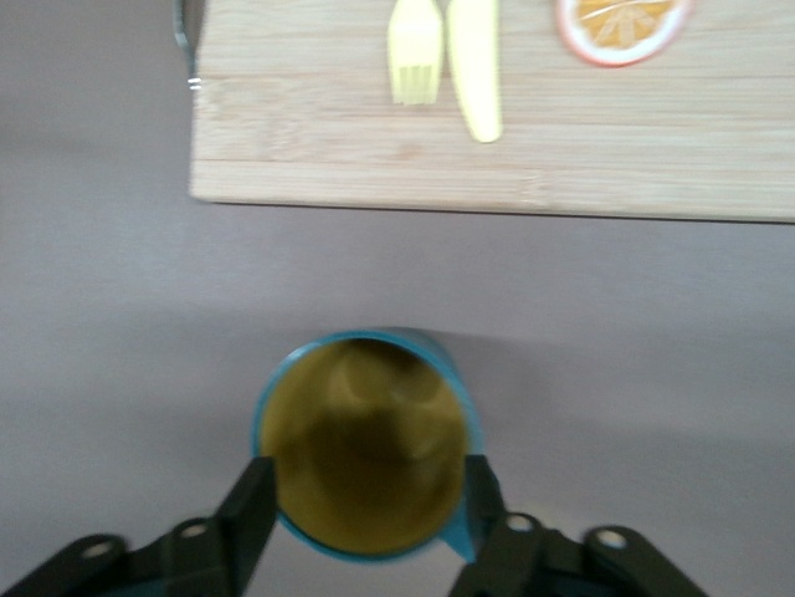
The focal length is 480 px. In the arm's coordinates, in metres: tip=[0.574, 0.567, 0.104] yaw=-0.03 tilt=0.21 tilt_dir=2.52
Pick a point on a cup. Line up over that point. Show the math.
Cup: pixel (368, 425)
Where the gripper would land: (406, 416)
Error right in the picture ≈ -0.020 m
Error up in the picture ≈ -0.005 m
Picture right, in the arm's axes = (cos(yaw), sin(yaw)) = (cos(-0.03), sin(-0.03)) = (1.000, -0.030)
Picture up, in the arm's axes = (-sin(yaw), cos(yaw)) = (0.030, 1.000)
Move = error right · picture right + error up · picture up = -0.020 · (1.000, -0.030) + (-0.005) · (0.030, 1.000) = (-0.020, -0.004) m
Goal = tip + move = (0.574, 0.567) + (-0.020, -0.004) = (0.554, 0.563) m
Length of the move = √((-0.020)² + (-0.004)²) = 0.02040 m
Lined up already (within 0.02 m)? 0.02040 ≥ 0.02, so no
